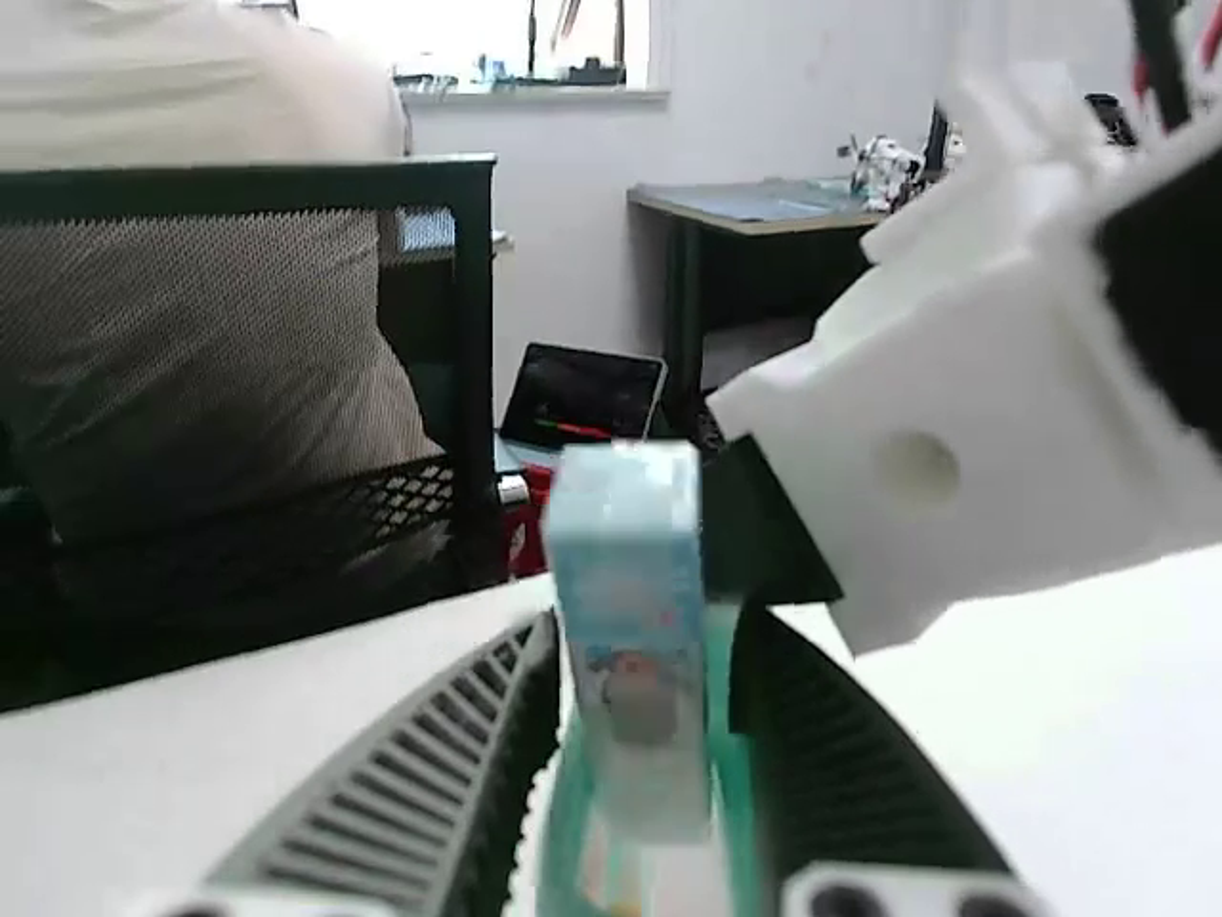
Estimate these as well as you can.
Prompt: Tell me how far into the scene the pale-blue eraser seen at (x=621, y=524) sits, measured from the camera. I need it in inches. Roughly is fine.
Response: Approx. 4 inches.

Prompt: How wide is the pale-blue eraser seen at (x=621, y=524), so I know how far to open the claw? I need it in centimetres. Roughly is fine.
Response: Approx. 2 centimetres.

